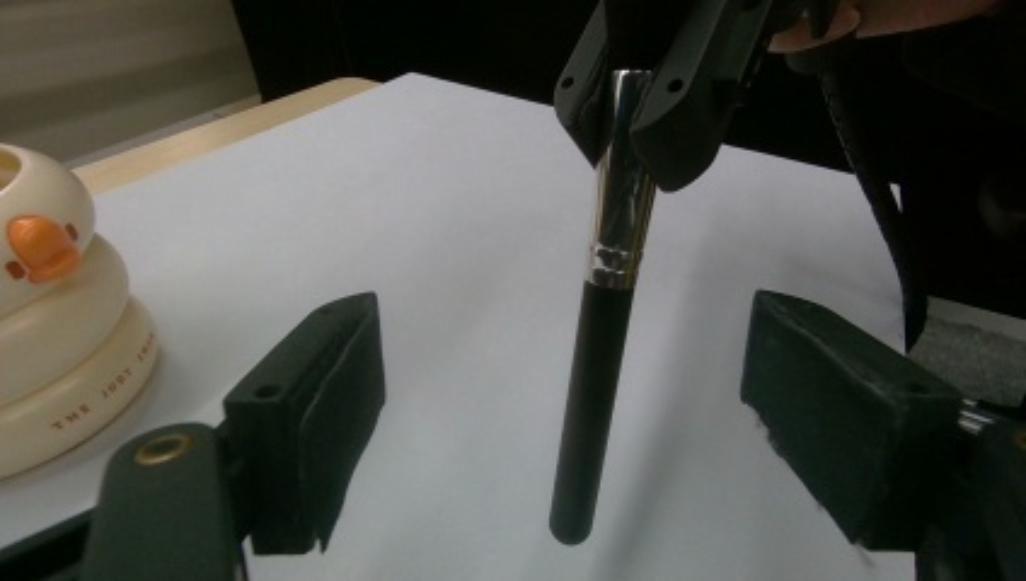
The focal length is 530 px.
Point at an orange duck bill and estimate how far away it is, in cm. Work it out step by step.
Position in the image: (39, 243)
Edge pixels: (34, 216), (55, 278)
Span in pixels = sqrt((55 - 34)^2 + (278 - 216)^2) = 65 px
Physical span ≈ 2.1 cm
Depth = focal length * physical span / span in pixels = 530 * 2.1 / 65 = 17.1 cm
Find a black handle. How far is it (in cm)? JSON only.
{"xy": [594, 400], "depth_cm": 12.5}
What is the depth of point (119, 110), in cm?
135.2
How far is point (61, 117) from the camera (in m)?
1.243
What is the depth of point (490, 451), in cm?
21.8
